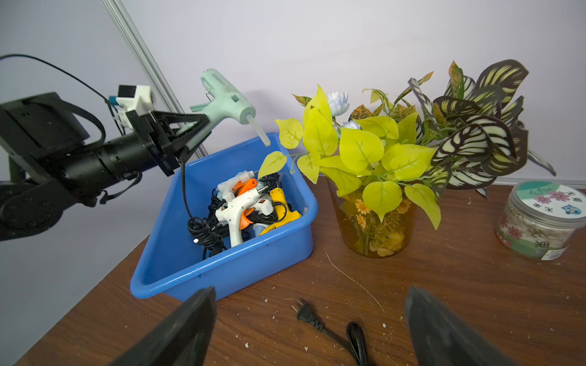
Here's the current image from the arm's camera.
1. How far in the gripper's pointing direction does the blue storage box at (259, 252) lie beyond the fingertips? Measure in mm.
approx. 197 millimeters
2. What side-to-side motion aligns the claw with the blue storage box? Measure in mm.
79 millimeters left
3. How much do the fingers need to go left or right to get in line with the small labelled jar? Measure in mm.
329 millimeters right
4. Give the along-axis distance from the fingertip plane to the small labelled jar. Measure in mm.
approx. 178 millimeters
